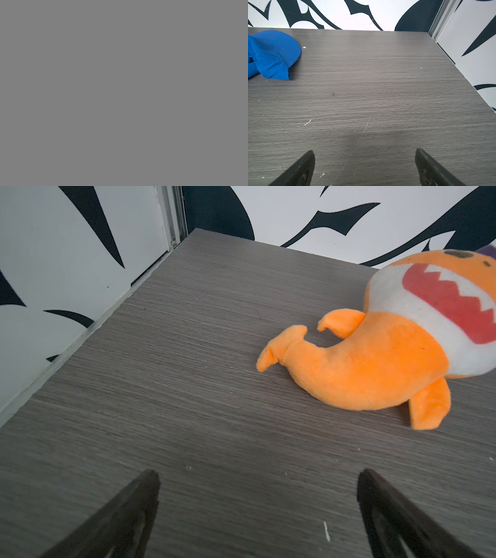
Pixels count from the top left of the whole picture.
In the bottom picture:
### Compute the depth of the orange shark plush at <386, 348> in camera coordinates. I need it in cm. Just the number.
15.7

### Looking at this photo, what's the depth of pixel <459, 463> (cm)? Just the number.
17.0

### How far is pixel <221, 375> from where the picture was taken (cm)? Just the number.
20.8

### Quick one: depth of pixel <347, 215> (cm)? Just the number.
36.2

### For this image, determine the depth of pixel <92, 337>. I need it in cm. Just the number.
22.9

### From the camera's point of view, how much farther is pixel <448, 333> than pixel <402, 501> (cm)? Just the number.
7.6

### is the camera less than 7cm away from pixel <207, 519>
Answer yes or no.
No.

### Quick check: how far is the orange shark plush at <386, 348> from pixel <207, 519> (cm)? Just the number.
17.2

